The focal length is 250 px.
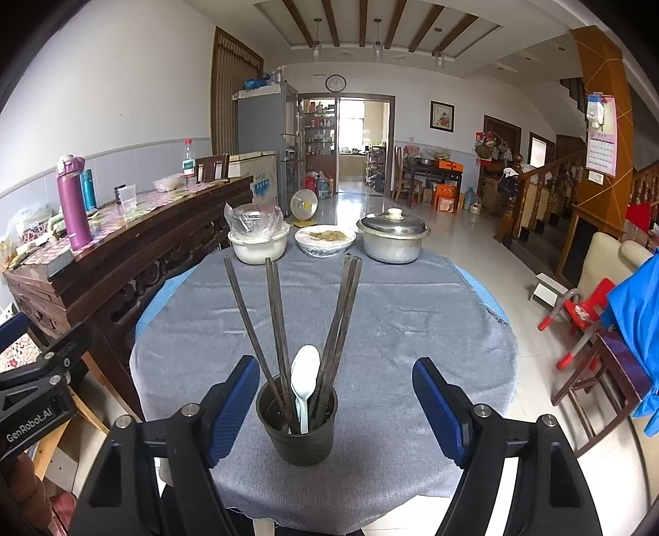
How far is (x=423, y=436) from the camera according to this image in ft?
0.927

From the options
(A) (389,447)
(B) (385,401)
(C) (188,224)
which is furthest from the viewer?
(C) (188,224)

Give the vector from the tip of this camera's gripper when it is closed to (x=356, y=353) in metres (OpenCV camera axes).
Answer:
(0.036, 0.069, 0.289)

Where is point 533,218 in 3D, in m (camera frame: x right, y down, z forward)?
(2.573, -0.936, 2.411)

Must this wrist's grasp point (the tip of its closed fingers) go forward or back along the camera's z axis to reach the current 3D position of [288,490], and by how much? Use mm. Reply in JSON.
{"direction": "forward", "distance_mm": 92}

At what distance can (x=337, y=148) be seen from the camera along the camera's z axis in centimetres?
424.4

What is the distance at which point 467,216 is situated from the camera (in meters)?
3.758

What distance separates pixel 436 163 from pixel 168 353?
4299 mm

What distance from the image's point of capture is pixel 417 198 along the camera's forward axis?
4191mm

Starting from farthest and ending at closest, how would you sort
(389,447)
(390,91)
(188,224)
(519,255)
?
(390,91) > (519,255) > (188,224) > (389,447)

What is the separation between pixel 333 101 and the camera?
376.3 centimetres

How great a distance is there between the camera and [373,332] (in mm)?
466

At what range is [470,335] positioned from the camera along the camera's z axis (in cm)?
45.4

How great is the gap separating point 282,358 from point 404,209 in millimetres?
3958

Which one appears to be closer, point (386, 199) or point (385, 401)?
point (385, 401)

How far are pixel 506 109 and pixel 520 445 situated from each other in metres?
5.870

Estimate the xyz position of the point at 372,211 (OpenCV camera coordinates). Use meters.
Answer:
(0.560, -1.165, 3.556)

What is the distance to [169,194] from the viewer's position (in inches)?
29.86

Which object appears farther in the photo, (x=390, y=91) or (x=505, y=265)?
(x=390, y=91)

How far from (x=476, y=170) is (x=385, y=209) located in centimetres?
230.1

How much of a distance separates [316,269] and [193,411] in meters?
0.607

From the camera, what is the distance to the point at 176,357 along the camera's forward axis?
38.5 cm

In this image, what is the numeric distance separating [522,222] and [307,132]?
3.894m

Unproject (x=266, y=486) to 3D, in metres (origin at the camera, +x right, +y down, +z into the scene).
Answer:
(-0.079, 0.229, 0.224)

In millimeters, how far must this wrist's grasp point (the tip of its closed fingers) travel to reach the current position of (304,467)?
217

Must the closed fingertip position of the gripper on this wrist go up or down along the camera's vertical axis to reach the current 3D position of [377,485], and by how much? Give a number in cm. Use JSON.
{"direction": "down", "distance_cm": 19.1}

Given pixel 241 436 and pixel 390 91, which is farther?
pixel 390 91
